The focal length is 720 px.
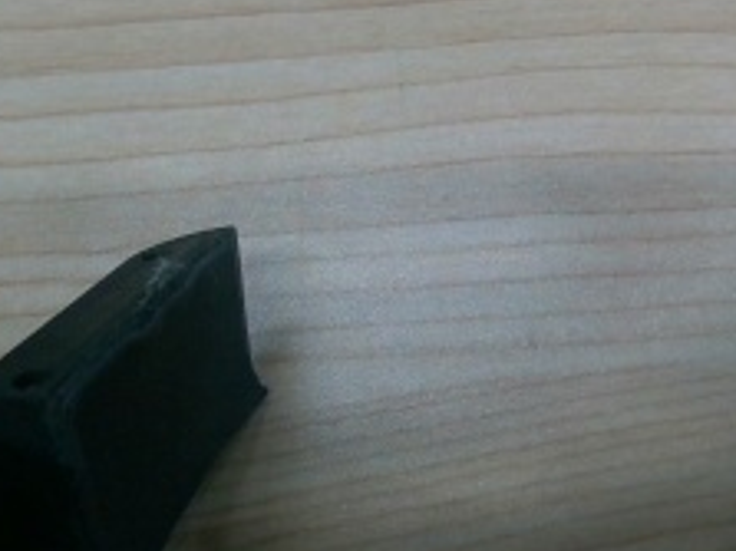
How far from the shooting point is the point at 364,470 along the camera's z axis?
0.321ft

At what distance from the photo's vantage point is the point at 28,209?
12.2cm

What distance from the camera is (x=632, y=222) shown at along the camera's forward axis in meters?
0.106

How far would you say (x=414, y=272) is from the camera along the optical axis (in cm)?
10.8

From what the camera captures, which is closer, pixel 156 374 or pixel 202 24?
pixel 156 374

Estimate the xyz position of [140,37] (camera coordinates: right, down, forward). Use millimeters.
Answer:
(-40, -43, 134)

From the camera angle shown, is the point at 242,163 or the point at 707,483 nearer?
the point at 707,483

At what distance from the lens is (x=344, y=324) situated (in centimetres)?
10.7

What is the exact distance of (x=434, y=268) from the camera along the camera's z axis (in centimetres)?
10.8

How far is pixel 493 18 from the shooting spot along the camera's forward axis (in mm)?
126

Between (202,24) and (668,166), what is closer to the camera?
(668,166)

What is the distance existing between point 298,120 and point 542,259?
0.155 feet

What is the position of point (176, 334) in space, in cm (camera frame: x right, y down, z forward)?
(-1.9, 0.6, 7.8)

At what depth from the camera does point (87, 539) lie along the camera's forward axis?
6.8 cm

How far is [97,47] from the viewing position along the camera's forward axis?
135mm

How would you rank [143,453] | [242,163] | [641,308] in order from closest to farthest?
[143,453]
[641,308]
[242,163]

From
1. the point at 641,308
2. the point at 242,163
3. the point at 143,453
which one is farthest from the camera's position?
the point at 242,163

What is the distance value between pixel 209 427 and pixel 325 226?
40 millimetres

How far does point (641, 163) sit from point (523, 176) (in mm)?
19

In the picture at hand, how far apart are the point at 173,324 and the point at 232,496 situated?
3.2 centimetres

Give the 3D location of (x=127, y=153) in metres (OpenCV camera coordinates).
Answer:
(-0.038, -0.020, 0.124)
